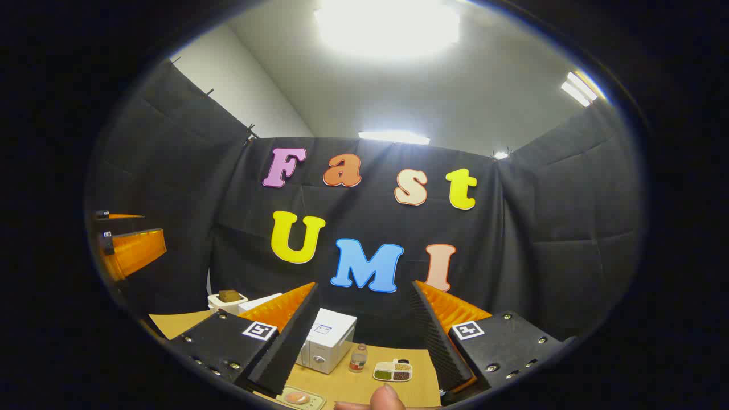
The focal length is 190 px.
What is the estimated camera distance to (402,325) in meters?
0.695

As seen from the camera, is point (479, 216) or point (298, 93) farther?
point (298, 93)

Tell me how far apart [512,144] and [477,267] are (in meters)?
2.760

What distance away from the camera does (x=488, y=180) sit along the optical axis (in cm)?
96.5

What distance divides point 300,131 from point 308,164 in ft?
6.942

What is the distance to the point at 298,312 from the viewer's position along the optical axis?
94mm

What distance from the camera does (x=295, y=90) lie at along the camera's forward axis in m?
1.972

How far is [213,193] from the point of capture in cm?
88.2

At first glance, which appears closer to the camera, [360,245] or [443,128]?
[360,245]

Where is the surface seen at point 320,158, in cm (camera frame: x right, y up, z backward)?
(-28.3, 37.6, -111.3)

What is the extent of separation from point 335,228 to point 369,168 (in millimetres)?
444

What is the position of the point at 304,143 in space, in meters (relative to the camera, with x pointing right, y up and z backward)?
(-0.424, 0.523, -1.159)

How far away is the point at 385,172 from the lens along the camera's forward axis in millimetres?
1038

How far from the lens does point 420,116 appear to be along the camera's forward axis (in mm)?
2272

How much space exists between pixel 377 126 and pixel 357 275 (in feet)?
8.879

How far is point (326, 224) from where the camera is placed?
929 mm

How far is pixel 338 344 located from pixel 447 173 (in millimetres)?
1120

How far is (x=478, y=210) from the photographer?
2.963ft

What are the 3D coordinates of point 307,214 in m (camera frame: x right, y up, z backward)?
(-0.312, -0.032, -0.955)

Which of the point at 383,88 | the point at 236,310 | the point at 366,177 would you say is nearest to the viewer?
the point at 236,310

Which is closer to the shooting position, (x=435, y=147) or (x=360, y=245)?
(x=360, y=245)

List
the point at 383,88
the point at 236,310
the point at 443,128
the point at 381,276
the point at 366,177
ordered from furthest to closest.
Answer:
the point at 443,128 → the point at 383,88 → the point at 366,177 → the point at 381,276 → the point at 236,310

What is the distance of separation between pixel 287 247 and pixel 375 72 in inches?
89.71
